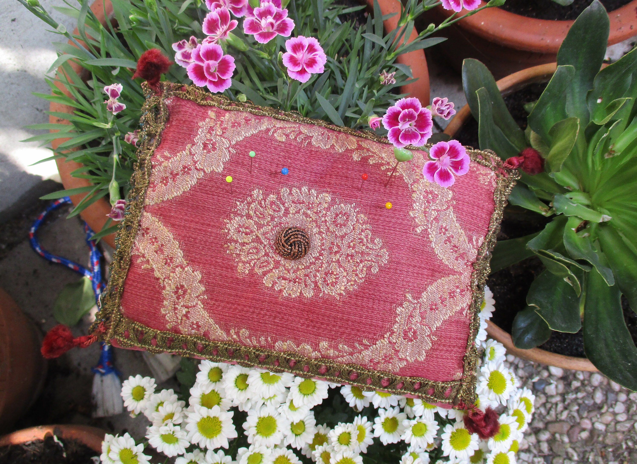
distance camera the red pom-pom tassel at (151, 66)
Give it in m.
0.258 m
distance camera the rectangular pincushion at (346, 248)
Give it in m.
0.274 m
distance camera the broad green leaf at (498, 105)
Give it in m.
0.329 m
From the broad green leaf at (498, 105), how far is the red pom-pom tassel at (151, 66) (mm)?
222 mm
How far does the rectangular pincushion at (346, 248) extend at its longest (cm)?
20.5 cm
